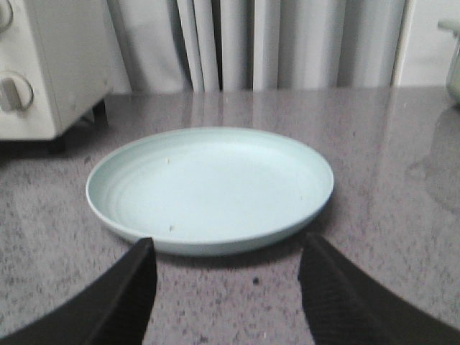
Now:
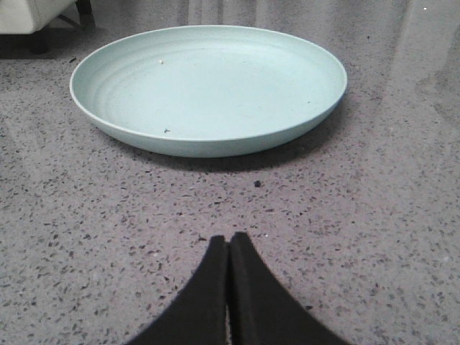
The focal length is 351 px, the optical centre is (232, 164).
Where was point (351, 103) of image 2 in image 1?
[340, 198]
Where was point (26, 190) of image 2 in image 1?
[41, 291]
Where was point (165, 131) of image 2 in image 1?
[170, 229]
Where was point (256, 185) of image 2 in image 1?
[255, 282]
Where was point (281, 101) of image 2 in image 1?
[276, 197]
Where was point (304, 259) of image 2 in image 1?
out of view
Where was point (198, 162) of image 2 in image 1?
[200, 258]
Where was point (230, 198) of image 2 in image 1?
[230, 296]
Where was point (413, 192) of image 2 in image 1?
[402, 288]
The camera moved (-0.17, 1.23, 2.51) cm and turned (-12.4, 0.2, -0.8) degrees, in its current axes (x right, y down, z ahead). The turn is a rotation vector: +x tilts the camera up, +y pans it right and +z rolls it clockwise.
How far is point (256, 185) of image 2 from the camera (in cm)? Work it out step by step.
In image 1: (255, 282)
Lens distortion: small
Without the rotation = (255, 282) rotated by (12.4, -0.2, 0.8) degrees = (252, 202)
Shift in y = 202 - 185 = 17 px
Pixels from centre = 202 - 164 = 38 px
Depth = (focal length × move down - pixels from centre × move ahead) / shift = (351 × 1.23 - 38 × 2.51) / 17 = (431.73 - 95.38) / 17 = 336.35 / 17 = 19.8 cm
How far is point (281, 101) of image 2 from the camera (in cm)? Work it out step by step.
In image 1: (276, 197)
Lens distortion: small
Without the rotation = (276, 197) rotated by (12.4, -0.2, 0.8) degrees = (275, 121)
Shift in y = 121 - 101 = 20 px
Pixels from centre = 121 - 164 = -43 px
Depth = (focal length × move down - pixels from centre × move ahead) / shift = (351 × 1.23 - (-43) × 2.51) / 20 = (431.73 - (-107.93)) / 20 = 539.66 / 20 = 27.0 cm
